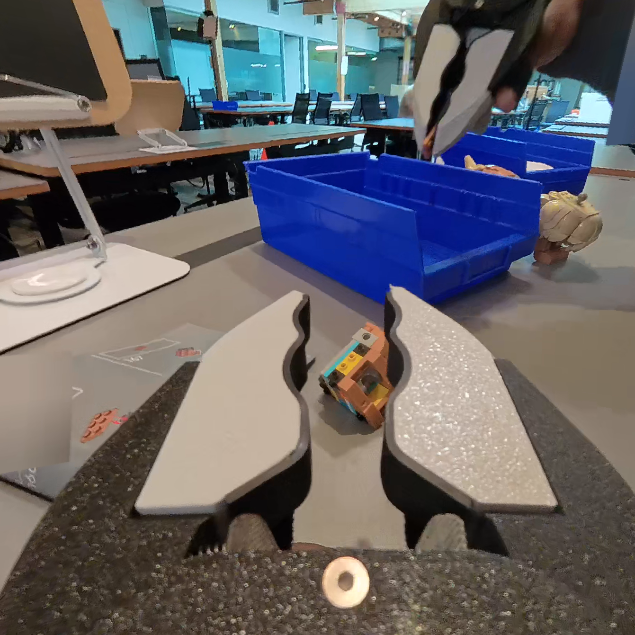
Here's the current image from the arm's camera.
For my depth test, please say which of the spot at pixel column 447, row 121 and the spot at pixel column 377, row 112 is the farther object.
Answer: Farther: the spot at pixel column 377, row 112
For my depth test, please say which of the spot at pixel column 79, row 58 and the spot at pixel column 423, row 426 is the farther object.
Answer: Farther: the spot at pixel column 79, row 58
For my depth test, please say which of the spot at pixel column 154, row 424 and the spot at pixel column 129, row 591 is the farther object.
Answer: Farther: the spot at pixel column 154, row 424
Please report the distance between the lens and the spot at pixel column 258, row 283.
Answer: Estimated at 16.9 in.
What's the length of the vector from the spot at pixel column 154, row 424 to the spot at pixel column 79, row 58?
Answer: My estimate is 19.5 in.
